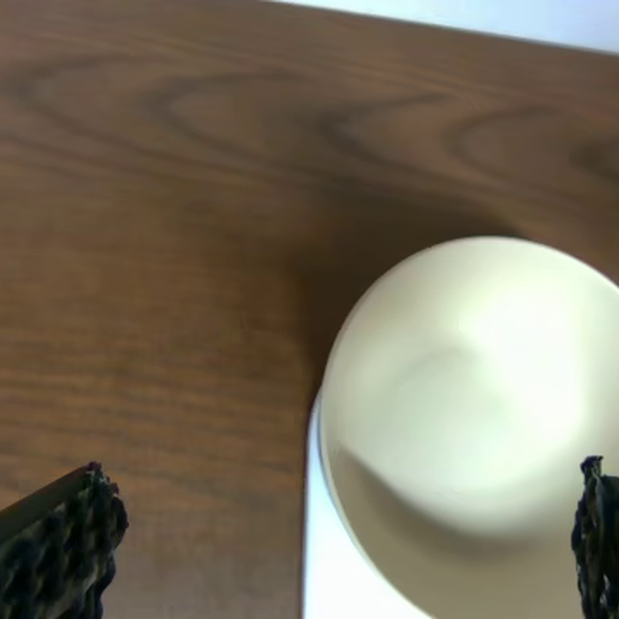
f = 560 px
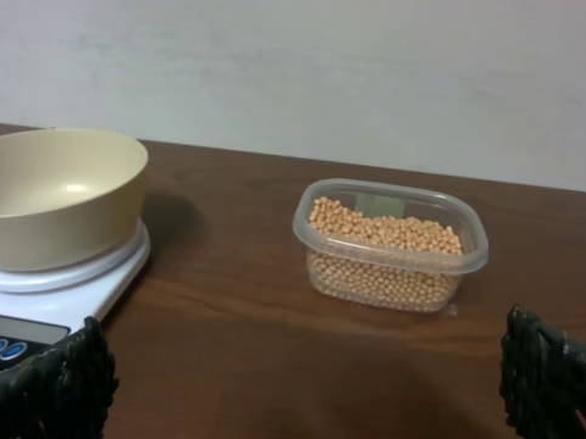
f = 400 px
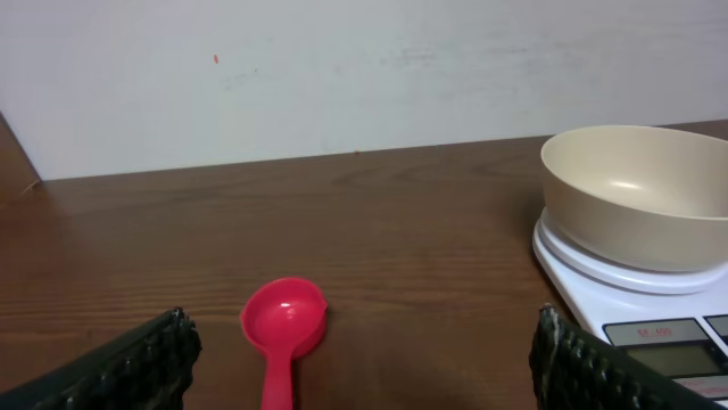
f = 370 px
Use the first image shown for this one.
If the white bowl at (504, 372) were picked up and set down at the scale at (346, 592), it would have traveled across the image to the left.
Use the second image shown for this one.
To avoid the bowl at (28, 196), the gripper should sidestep right.
